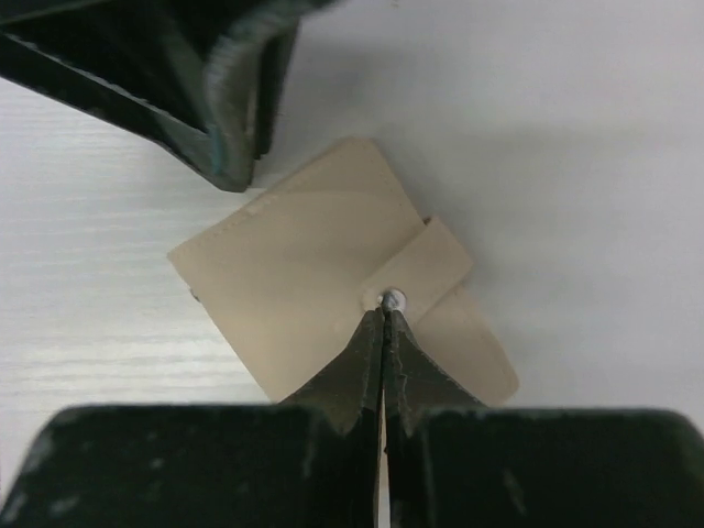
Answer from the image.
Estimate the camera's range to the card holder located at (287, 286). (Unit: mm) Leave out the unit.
161
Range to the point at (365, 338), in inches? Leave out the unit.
4.6
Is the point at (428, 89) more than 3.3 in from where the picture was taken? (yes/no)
Yes
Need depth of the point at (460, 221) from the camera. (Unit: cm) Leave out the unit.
17.6
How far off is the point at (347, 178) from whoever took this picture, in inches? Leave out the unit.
6.4
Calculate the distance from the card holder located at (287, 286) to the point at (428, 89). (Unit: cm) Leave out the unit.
8.8
